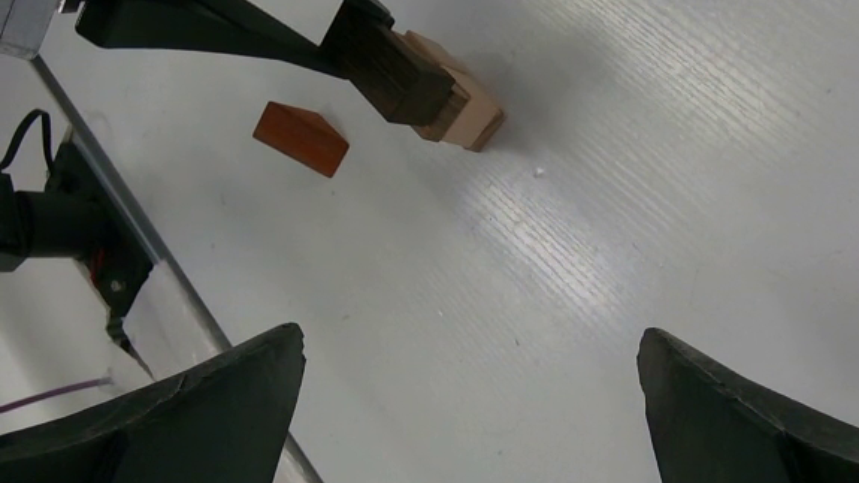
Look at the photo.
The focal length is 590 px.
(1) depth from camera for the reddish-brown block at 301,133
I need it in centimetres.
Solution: The reddish-brown block at 301,133 appears at a camera distance of 39.6 cm.
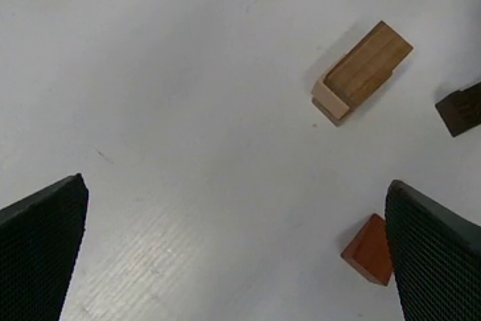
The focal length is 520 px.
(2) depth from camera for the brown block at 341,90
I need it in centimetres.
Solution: The brown block at 341,90 appears at a camera distance of 34.8 cm.
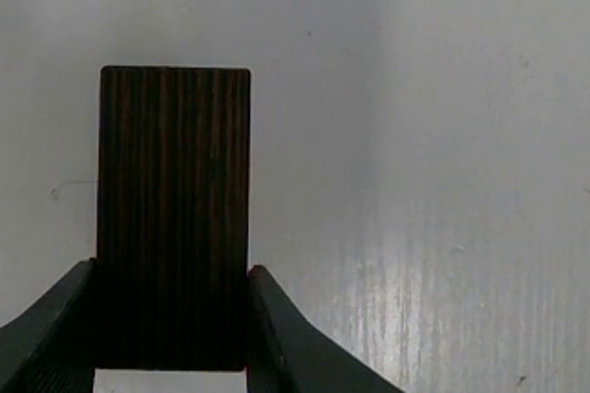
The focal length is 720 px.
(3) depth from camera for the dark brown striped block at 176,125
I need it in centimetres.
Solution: The dark brown striped block at 176,125 appears at a camera distance of 14.0 cm.
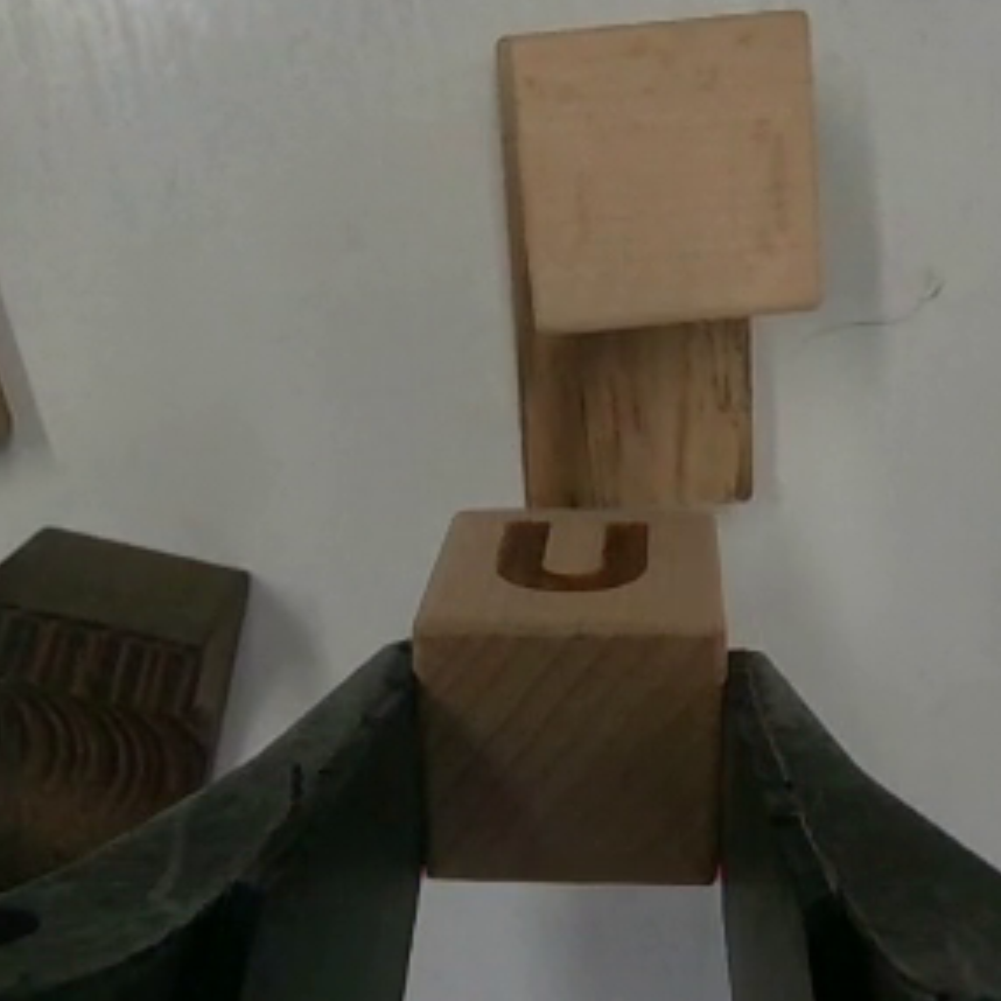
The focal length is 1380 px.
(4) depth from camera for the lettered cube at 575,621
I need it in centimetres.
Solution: The lettered cube at 575,621 appears at a camera distance of 12.8 cm.
